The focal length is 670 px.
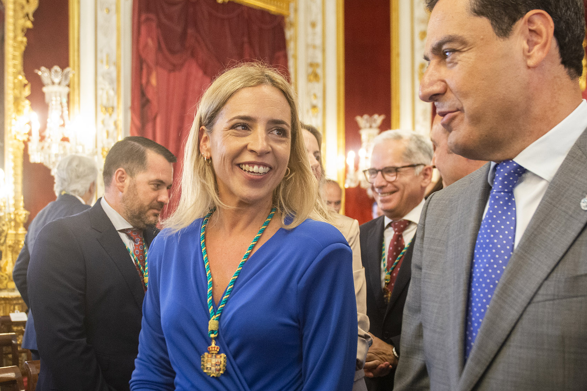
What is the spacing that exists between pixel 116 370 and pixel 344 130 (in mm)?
6857

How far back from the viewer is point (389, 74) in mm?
8882

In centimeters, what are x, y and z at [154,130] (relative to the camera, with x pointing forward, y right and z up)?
(737, -151, 70)

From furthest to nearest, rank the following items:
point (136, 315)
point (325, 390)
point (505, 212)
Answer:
1. point (136, 315)
2. point (325, 390)
3. point (505, 212)

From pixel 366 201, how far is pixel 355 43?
2.09 meters

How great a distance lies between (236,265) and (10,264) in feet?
18.1

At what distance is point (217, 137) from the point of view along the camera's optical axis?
1601 mm

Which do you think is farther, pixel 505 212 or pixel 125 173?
pixel 125 173

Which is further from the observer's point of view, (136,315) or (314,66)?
(314,66)

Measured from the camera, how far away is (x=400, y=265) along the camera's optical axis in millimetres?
2660

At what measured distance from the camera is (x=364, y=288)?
90.3 inches

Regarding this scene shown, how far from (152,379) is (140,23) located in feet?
20.7

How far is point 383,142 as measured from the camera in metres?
2.97

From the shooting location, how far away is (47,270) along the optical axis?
2.15 metres

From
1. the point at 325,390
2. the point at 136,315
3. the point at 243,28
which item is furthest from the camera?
the point at 243,28

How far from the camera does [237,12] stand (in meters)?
8.15

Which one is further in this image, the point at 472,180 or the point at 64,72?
the point at 64,72

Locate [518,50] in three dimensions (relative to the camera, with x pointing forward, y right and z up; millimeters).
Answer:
(1124, 375, 241)

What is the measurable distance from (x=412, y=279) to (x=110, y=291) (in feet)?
4.10

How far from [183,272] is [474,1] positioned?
2.82 feet

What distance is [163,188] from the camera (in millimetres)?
2588

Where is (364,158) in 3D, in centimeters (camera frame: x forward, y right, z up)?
(832, 88, 45)

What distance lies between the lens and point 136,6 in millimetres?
7342
